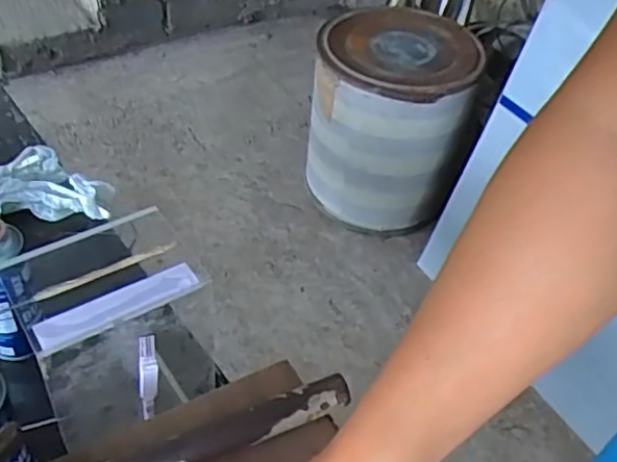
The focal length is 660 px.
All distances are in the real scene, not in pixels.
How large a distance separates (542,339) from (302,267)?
1330 mm

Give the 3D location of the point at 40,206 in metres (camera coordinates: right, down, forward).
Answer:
(-0.377, -0.034, 0.915)

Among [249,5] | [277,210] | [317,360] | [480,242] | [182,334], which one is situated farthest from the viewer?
[249,5]

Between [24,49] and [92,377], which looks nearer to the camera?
[92,377]

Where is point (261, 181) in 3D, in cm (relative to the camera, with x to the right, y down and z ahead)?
(-13.5, -14.0, 187.5)

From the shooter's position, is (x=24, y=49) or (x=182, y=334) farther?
(x=24, y=49)

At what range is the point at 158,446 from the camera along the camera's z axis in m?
0.480

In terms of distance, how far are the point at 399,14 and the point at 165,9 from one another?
89.6 centimetres

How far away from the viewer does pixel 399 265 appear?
1701 millimetres

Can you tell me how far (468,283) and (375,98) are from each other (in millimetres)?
1168

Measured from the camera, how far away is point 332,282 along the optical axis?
1635 millimetres

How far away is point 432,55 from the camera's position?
1612 millimetres

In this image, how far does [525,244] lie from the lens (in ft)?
1.117

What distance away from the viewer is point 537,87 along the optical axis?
145.9 cm

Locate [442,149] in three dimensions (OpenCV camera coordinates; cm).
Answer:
(31.8, -19.5, 159.9)

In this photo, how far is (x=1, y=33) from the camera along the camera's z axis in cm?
204.2

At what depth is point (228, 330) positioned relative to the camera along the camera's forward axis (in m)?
1.507

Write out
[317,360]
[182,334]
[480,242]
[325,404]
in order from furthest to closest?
[317,360] > [182,334] > [325,404] > [480,242]

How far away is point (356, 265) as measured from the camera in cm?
168.5

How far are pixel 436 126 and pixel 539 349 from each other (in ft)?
4.079

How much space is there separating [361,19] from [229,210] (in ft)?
1.951

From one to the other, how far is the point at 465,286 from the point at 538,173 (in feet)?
0.225

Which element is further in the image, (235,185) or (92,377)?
(235,185)
